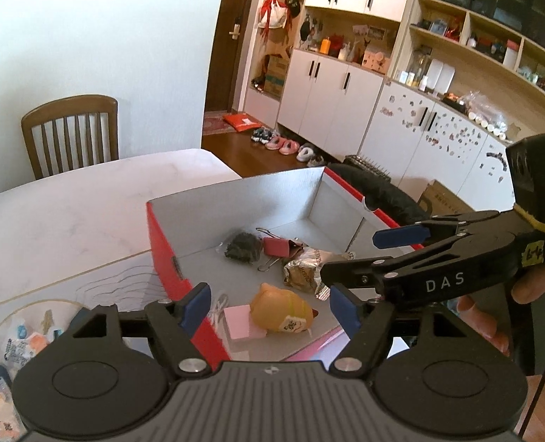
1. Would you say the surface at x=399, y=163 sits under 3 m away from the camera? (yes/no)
yes
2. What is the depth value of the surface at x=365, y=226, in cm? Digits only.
37.7
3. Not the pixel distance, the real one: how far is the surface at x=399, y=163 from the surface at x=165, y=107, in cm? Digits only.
155.3
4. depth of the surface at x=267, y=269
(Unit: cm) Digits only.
36.7
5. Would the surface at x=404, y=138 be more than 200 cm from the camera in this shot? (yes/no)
no
